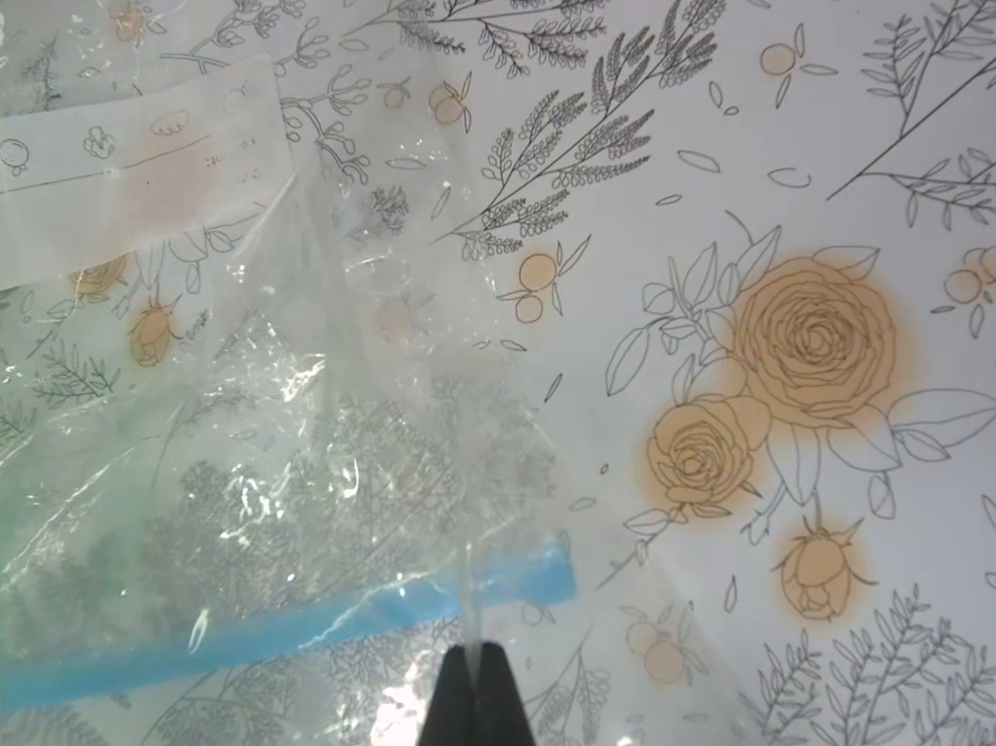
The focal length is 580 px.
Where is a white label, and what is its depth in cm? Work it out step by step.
Location: (60, 188)
Edge pixels: (88, 106), (124, 252)
Apparent size = sqrt((124 - 88)**2 + (252 - 106)**2) = 150 px
Actual size ~ 5.7 cm
Distance from the camera = focal length * actual size / apparent size = 580 * 5.7 / 150 = 22.0 cm
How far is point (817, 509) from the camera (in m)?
0.150
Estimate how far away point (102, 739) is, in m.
0.192
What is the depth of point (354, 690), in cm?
17.3
